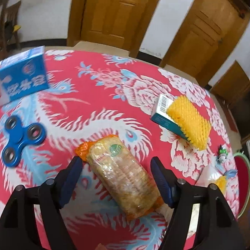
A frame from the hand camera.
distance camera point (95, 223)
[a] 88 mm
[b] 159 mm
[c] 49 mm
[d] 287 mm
a
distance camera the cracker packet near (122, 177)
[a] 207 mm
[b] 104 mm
b
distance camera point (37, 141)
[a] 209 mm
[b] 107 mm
b
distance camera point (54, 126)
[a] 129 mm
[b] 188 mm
a
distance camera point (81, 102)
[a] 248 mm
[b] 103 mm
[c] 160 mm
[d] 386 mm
c
